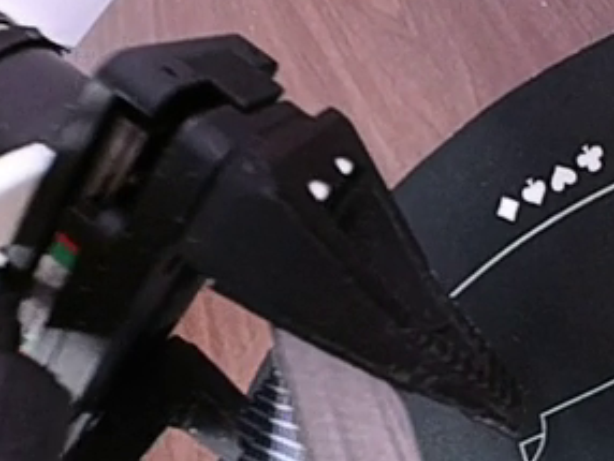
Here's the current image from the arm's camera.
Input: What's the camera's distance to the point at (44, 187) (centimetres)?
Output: Around 12.3 centimetres
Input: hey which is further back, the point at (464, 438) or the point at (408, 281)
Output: The point at (464, 438)
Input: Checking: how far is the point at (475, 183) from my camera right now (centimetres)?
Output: Around 24.6 centimetres
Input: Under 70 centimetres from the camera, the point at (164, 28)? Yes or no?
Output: Yes
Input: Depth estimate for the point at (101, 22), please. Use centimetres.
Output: Around 53.9 centimetres
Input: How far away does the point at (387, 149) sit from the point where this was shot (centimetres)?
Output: Around 28.4 centimetres
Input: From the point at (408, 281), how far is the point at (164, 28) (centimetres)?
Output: Around 35.1 centimetres
